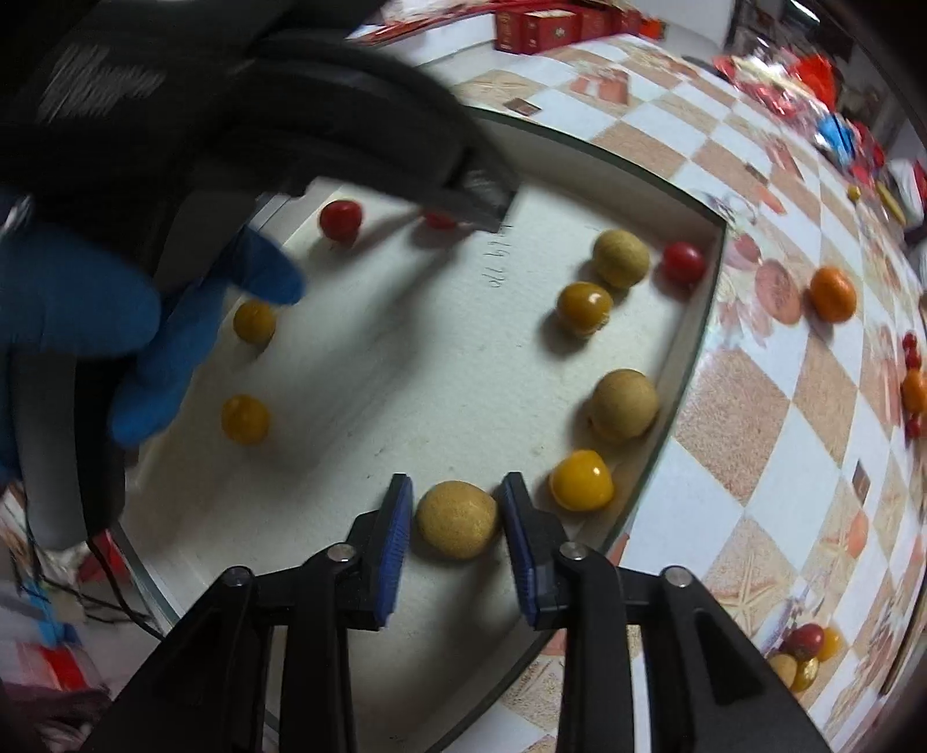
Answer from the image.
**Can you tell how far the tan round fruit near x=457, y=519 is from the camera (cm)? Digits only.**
10.5

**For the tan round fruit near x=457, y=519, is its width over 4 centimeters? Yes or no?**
No

